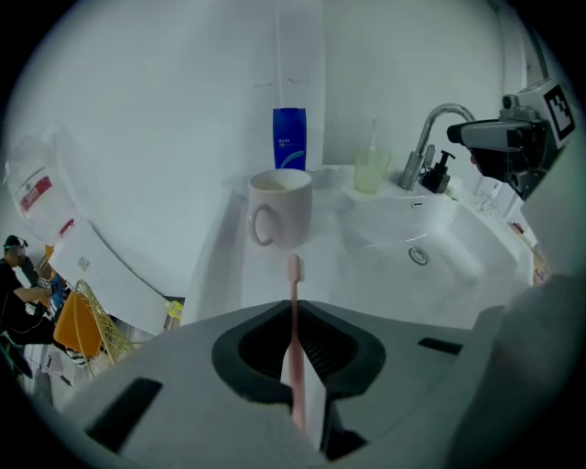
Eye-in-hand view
From the camera's viewpoint, the farther of the mug at (279, 209) and the green cup at (370, 171) is the green cup.
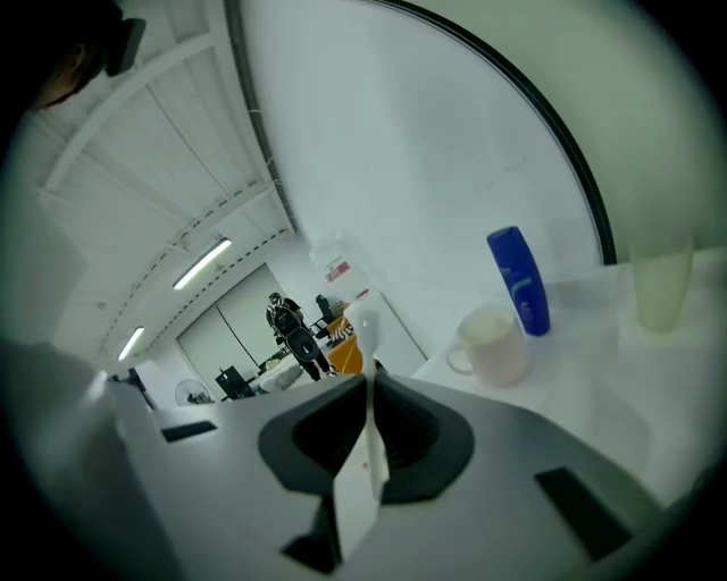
From the camera's viewpoint, the farther of the pale cup at (491, 345) and the point at (374, 293) is the point at (374, 293).
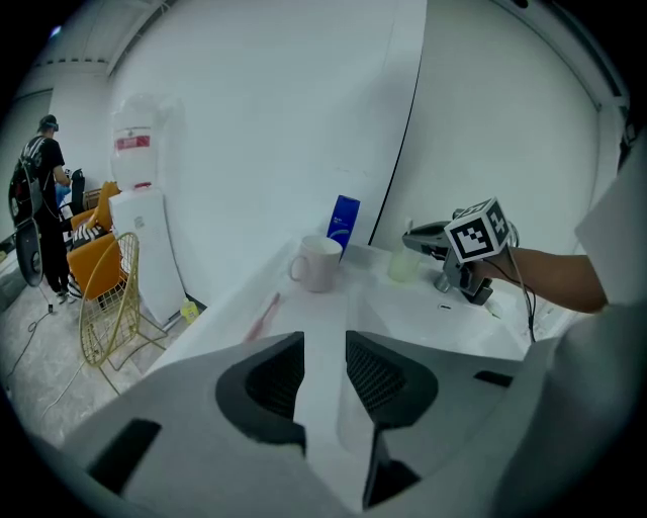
From the camera's viewpoint, the farther of the point at (236, 212) and the pink toothbrush at (261, 315) is the point at (236, 212).
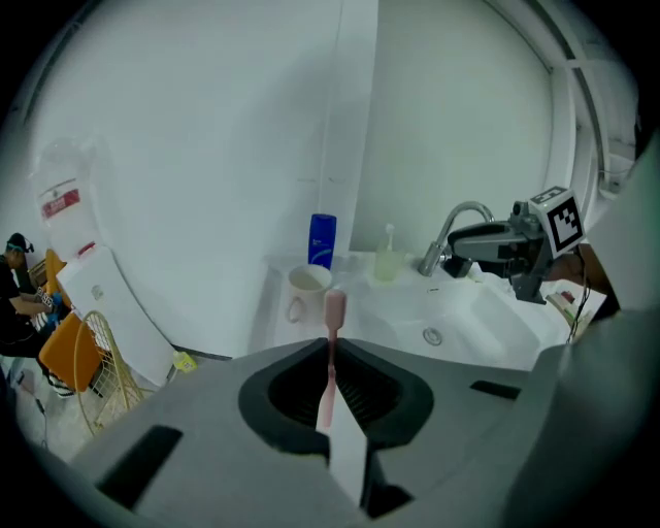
From the camera's viewpoint, the farther of the point at (298, 224) and the blue bottle at (322, 239) is the point at (298, 224).
